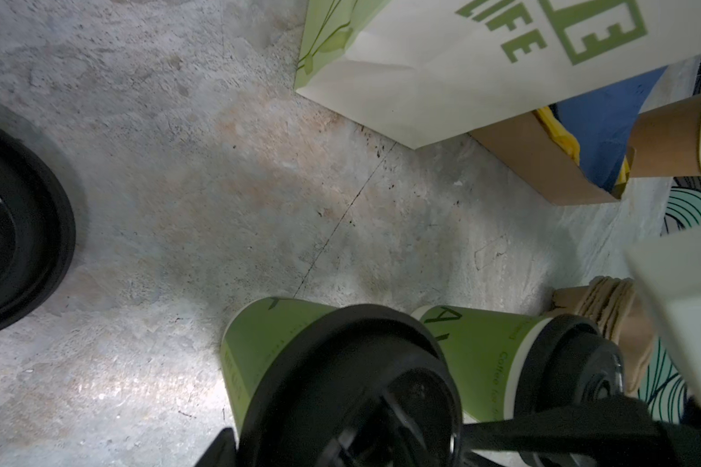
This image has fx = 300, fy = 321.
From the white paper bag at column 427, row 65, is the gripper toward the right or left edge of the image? left
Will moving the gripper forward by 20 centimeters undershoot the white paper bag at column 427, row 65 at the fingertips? no
